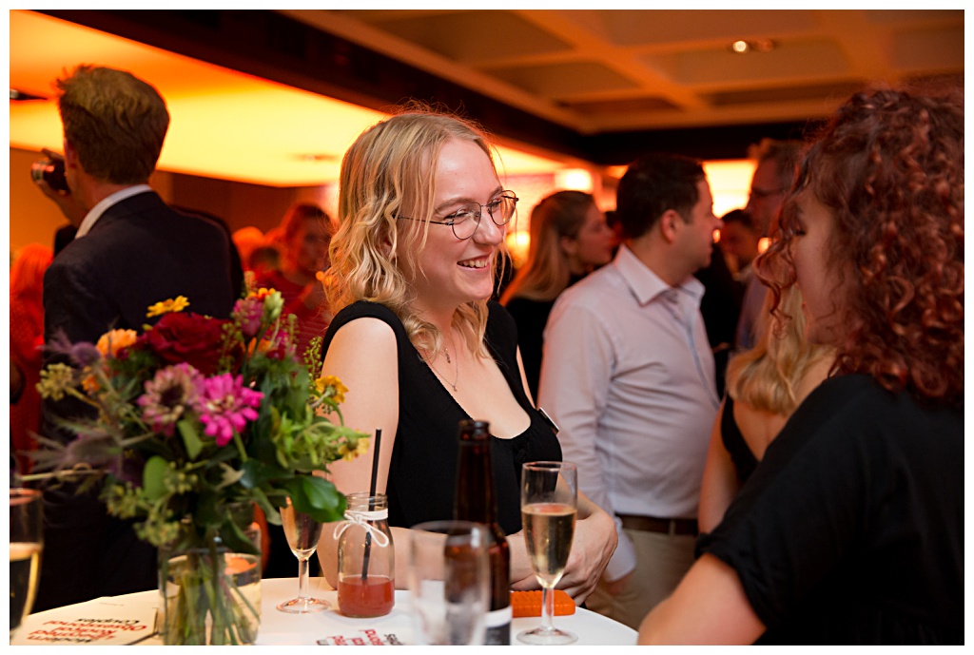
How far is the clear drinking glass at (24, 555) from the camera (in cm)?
106.4
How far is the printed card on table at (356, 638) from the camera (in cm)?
122.7
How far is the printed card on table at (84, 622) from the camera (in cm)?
129.8
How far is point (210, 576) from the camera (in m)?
1.084
